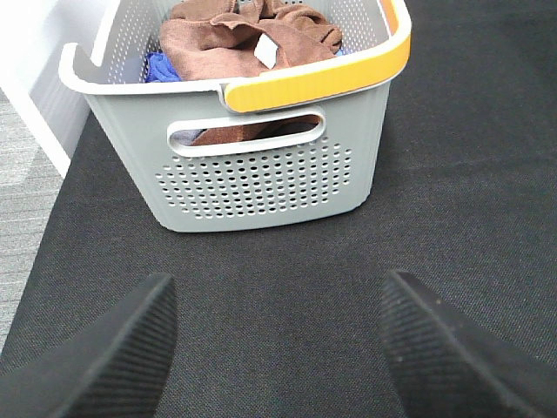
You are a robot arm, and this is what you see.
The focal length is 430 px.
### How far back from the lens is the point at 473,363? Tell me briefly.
Somewhere near 7.5cm.

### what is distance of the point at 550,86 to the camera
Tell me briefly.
Estimated at 54.3cm.

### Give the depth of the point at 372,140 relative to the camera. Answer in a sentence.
The point at 372,140 sits about 37.0cm away.

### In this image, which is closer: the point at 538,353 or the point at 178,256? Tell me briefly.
The point at 538,353, it seems.

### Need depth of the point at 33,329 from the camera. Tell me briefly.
Roughly 38.8cm.

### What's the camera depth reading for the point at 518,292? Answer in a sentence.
The point at 518,292 sits about 37.6cm away.

